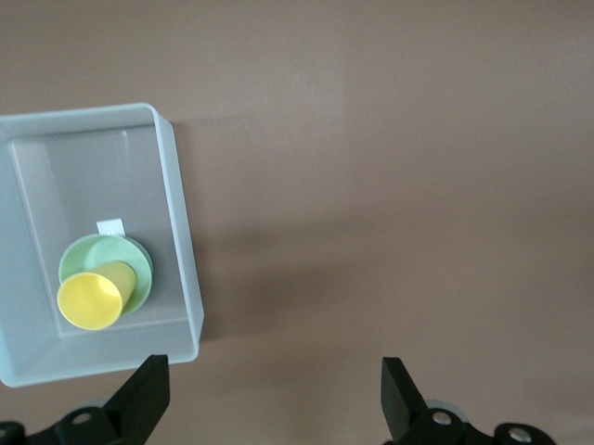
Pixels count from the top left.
Query: Find the distance between the spot at (x=38, y=126) and the spot at (x=503, y=205). Give it in centimetres.
Result: 66.2 centimeters
Query: What distance separates the spot at (x=503, y=205) from the camera? Give it in centimetres.
Result: 56.8 centimeters
Query: From the camera's point of view, is the spot at (x=230, y=431) more than 50 centimeters away? (yes/no)
Result: Yes
Query: How far away from the viewer does the spot at (x=550, y=110) sit? Give it in centimetres.
Result: 54.6 centimeters
Query: So how far away from us is the spot at (x=537, y=273) in this picture? Give it in centimetres.
Result: 59.7 centimeters
Query: what depth is the spot at (x=321, y=140) at
Give it in centimetres.
Result: 52.5 centimeters
Query: Let me know whether the spot at (x=38, y=126) is farther from the camera than 98 centimeters. (yes/no)
Result: No
Query: What is the depth value of the spot at (x=276, y=252)? Give it in centimetres.
Result: 55.1 centimeters
